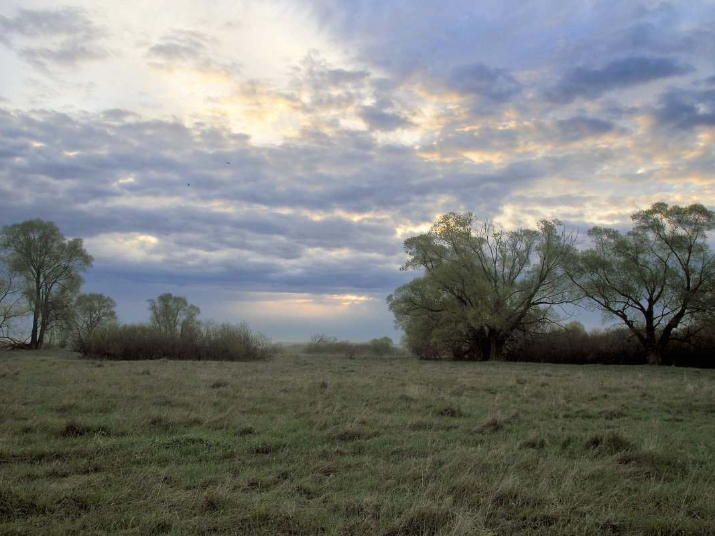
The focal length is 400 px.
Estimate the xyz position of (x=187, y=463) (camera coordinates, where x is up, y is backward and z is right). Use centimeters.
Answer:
(-272, -558, -236)

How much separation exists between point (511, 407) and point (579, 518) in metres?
6.52

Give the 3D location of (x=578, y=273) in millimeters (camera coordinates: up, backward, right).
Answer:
(-409, -31700, 17192)

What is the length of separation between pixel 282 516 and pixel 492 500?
2352 mm

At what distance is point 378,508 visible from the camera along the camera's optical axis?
14.1ft

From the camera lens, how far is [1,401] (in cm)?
907

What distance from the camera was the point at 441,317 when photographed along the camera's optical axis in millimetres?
34463

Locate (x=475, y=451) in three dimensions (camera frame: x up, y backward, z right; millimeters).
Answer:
(-2882, -6381, 1852)

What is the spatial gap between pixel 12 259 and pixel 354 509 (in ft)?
144

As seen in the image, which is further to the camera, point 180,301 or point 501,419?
point 180,301

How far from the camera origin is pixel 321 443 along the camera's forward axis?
683 centimetres

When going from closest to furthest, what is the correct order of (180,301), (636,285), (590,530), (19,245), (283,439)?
(590,530) → (283,439) → (636,285) → (19,245) → (180,301)

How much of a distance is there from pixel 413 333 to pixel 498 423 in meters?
27.5

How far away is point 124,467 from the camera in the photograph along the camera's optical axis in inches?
208

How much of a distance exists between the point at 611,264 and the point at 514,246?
7.27 metres

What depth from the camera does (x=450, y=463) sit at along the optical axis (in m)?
5.69

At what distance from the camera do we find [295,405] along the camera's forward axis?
9.82 m

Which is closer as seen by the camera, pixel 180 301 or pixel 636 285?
pixel 636 285

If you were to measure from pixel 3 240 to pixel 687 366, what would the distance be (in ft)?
187

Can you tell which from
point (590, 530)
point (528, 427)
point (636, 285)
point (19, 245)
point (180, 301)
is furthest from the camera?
point (180, 301)

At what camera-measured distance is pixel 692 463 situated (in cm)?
625

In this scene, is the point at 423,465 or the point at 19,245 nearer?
the point at 423,465

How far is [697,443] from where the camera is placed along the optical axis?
24.2 feet
